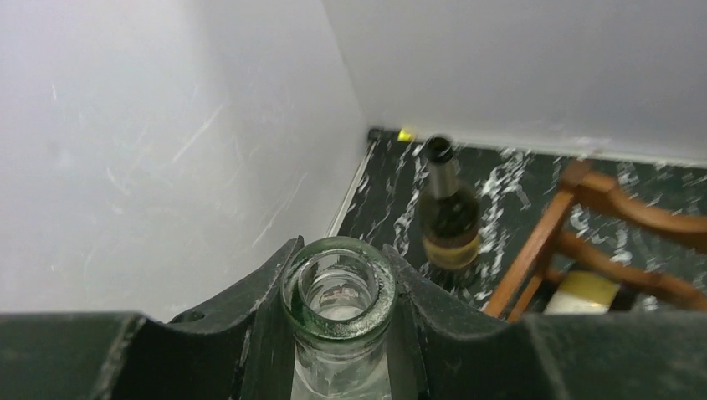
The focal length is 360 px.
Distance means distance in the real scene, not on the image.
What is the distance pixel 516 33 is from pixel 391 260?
0.533 m

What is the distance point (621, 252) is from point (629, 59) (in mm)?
268

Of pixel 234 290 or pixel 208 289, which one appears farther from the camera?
pixel 208 289

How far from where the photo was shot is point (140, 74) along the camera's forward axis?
343 millimetres

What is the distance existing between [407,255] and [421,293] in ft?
1.724

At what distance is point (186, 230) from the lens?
42.3 cm

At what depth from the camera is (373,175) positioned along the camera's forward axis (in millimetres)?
720

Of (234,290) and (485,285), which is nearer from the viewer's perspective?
(234,290)

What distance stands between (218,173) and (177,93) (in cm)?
10.9

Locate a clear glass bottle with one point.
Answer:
[336,321]

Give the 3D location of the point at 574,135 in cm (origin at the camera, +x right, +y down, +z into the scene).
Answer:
(38.3, -11.2, 62.9)

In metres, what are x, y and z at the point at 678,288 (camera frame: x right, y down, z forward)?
(0.310, 0.084, 0.345)

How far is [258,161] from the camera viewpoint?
51.8cm

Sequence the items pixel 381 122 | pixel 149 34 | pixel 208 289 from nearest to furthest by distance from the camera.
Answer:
pixel 149 34 → pixel 208 289 → pixel 381 122

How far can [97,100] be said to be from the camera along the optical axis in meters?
0.312

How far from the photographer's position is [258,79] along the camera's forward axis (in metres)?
0.491

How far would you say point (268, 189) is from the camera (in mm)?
547

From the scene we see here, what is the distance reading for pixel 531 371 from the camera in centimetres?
3.5
